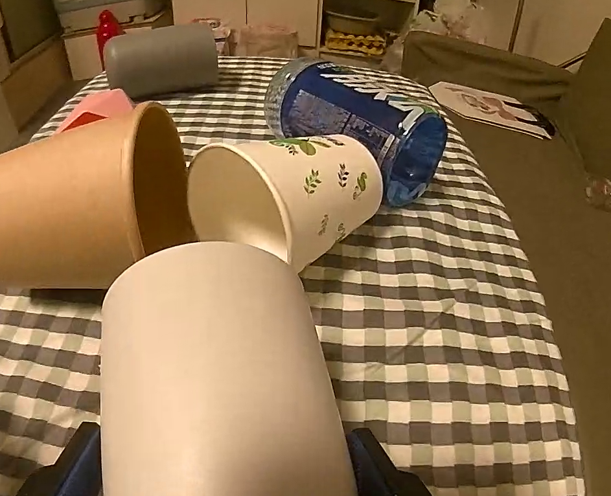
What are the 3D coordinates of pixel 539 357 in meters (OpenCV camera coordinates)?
(0.126, 0.049, 0.179)

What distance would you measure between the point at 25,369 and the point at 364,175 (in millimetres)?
184

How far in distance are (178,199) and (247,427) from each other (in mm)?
139

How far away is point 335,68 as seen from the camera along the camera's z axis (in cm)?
24.9

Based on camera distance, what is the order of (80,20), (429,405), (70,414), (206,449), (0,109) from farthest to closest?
(80,20) > (0,109) > (429,405) > (70,414) > (206,449)

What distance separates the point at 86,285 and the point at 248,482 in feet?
0.38

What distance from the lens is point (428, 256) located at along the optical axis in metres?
0.22

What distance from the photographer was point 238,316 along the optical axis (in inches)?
3.82

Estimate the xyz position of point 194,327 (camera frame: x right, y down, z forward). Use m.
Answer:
(-0.027, 0.019, 0.092)

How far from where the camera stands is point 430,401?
0.514 ft

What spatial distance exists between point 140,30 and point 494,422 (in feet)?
6.55

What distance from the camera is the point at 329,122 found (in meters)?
0.23

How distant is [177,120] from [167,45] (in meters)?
0.08

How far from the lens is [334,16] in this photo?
1.77 m

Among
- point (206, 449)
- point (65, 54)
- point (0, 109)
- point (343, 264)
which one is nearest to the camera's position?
point (206, 449)

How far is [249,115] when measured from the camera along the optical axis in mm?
329

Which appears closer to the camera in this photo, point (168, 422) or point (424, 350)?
point (168, 422)

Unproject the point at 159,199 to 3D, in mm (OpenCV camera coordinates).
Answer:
(-69, -25, 183)

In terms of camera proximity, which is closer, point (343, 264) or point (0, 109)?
point (343, 264)

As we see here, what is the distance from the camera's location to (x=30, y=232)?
0.13m

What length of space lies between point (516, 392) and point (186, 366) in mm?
156

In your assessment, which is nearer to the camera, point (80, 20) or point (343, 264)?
point (343, 264)

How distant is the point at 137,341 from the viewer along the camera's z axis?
0.304 ft
